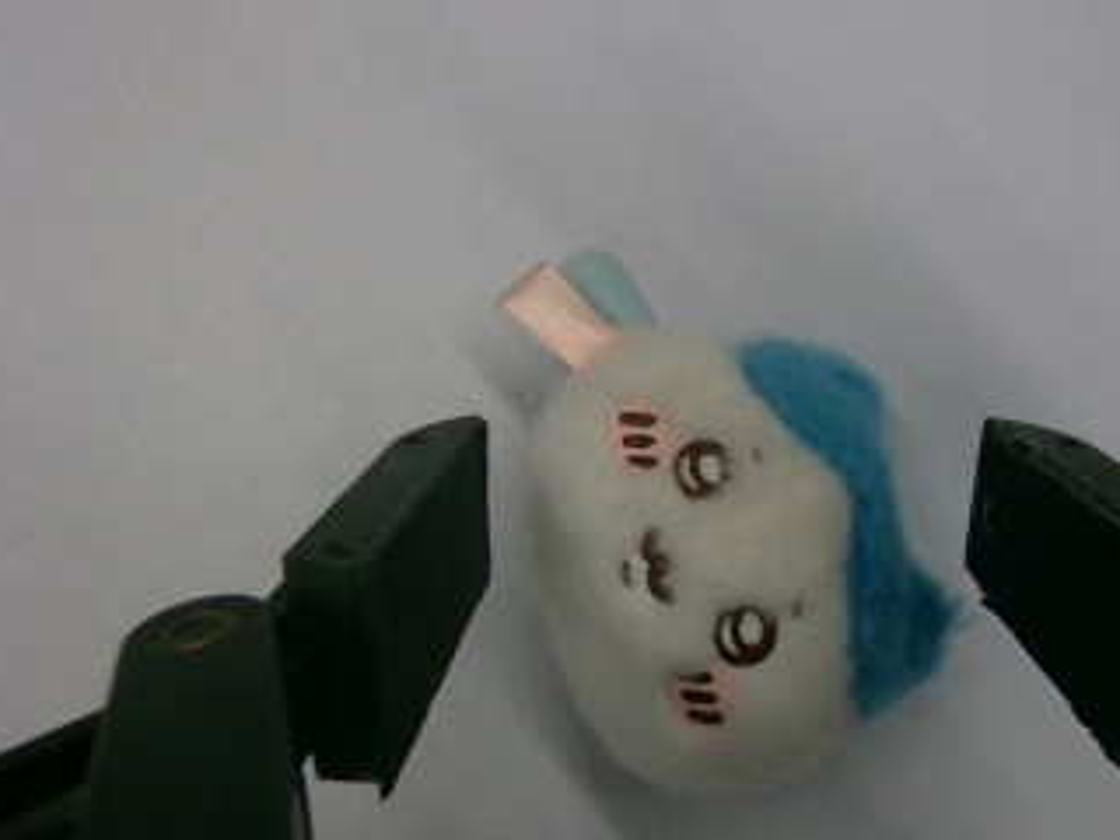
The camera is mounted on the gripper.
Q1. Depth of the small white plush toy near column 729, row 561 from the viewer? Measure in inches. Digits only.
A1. 3.6

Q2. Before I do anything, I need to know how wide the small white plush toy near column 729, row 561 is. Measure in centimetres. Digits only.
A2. 5.0

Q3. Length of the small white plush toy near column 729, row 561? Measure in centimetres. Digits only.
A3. 8.0

